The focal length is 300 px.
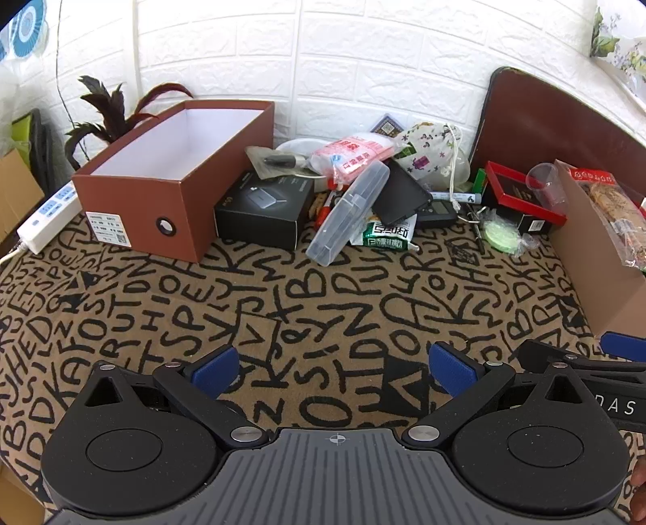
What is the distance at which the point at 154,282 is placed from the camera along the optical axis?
290 millimetres

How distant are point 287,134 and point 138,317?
15.47 inches

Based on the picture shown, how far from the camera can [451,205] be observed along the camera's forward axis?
1.368 ft

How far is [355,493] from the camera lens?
1.70 inches

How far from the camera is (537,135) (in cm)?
40.0

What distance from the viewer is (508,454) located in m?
0.047

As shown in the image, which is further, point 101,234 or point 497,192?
point 497,192

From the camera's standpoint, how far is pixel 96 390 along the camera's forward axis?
0.065m

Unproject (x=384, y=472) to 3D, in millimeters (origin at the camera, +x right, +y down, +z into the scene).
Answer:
(10, 38, 48)

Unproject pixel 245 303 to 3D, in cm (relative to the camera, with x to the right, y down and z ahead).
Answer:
(-8.8, 3.0, 28.8)

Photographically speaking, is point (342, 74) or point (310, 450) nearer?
point (310, 450)

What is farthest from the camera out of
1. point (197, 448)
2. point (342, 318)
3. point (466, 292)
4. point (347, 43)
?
point (347, 43)

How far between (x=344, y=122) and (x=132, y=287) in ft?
1.348

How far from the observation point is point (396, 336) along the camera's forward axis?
0.278 m

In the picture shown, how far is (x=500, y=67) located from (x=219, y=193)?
0.472m

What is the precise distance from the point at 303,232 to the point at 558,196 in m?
0.392

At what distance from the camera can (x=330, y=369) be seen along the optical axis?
249mm

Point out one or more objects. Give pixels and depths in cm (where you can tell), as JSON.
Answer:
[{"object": "green tape roll", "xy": [499, 234], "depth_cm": 38.9}, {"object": "printed cloth pouch", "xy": [430, 154], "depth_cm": 39.1}, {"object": "black box", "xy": [263, 210], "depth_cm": 32.2}, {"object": "white power strip", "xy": [45, 218]}, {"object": "pink packet", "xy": [351, 156], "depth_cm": 36.9}, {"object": "empty brown box", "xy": [178, 170], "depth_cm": 44.5}]
